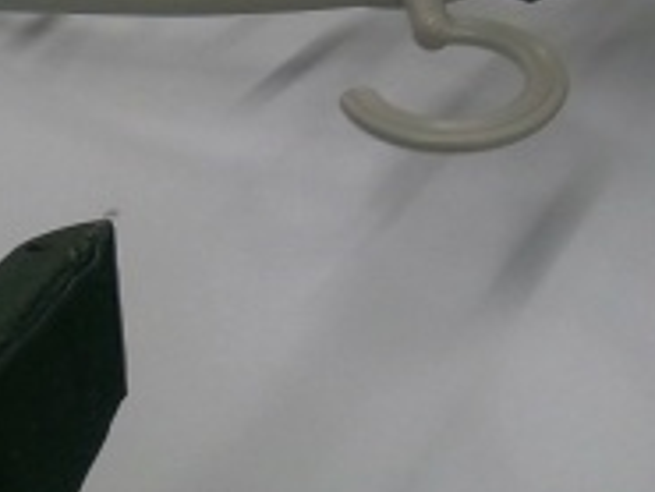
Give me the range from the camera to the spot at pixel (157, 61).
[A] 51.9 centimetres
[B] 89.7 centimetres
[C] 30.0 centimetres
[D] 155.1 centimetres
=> [C] 30.0 centimetres
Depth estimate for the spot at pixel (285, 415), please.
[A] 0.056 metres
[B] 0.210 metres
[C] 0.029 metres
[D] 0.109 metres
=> [B] 0.210 metres
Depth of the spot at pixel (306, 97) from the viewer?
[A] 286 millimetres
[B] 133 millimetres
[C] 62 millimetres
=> [A] 286 millimetres
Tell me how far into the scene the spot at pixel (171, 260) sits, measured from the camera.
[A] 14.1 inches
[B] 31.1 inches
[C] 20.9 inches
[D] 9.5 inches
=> [D] 9.5 inches
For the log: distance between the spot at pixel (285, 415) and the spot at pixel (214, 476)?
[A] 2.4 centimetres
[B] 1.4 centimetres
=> [A] 2.4 centimetres
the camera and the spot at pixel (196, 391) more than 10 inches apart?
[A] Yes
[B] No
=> [B] No
